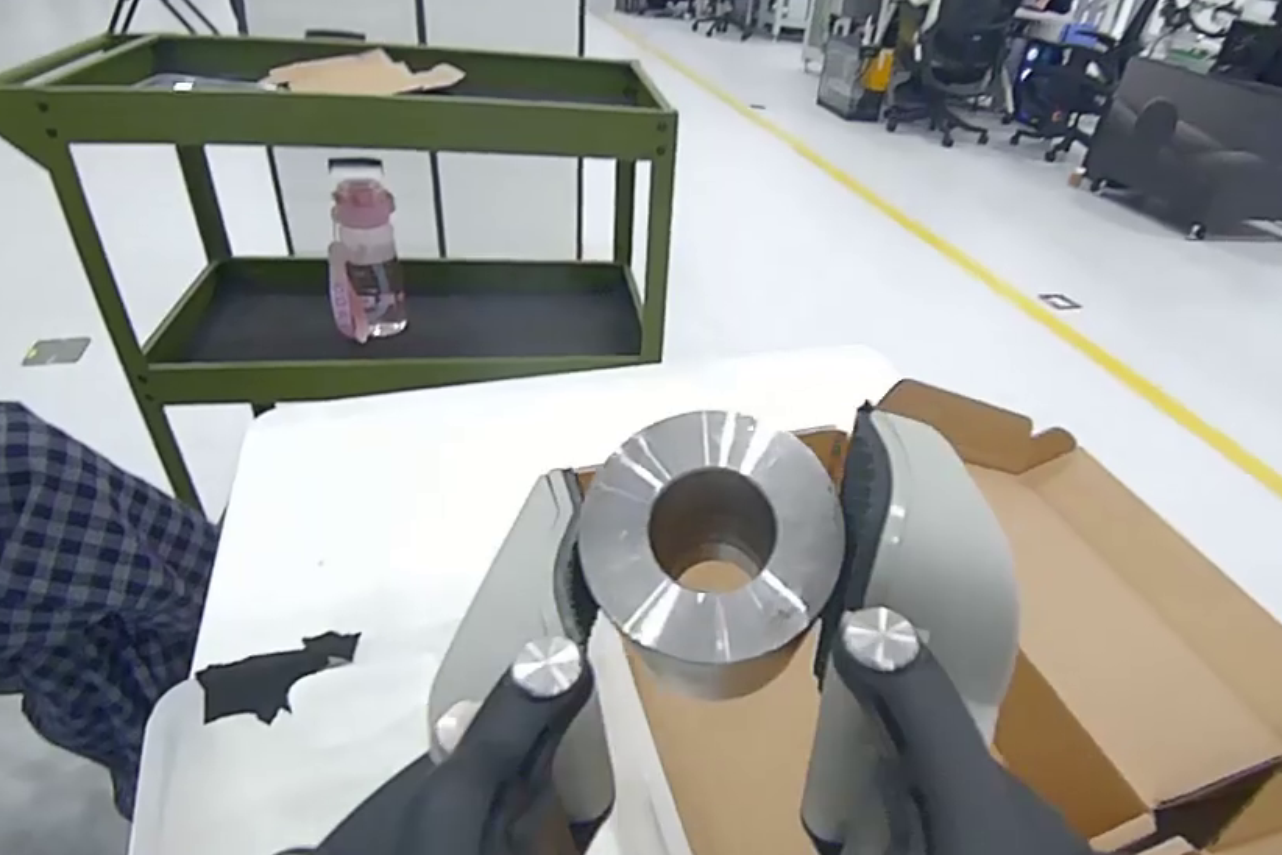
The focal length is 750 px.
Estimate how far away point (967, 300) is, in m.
2.236
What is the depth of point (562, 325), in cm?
112.2
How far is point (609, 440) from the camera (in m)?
0.623
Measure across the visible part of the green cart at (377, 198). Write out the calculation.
Real size ≈ 66.4 cm
Edges: (90, 286), (671, 110)
Size in the image = √((671 − 90)² + (286 − 110)²) = 607 px
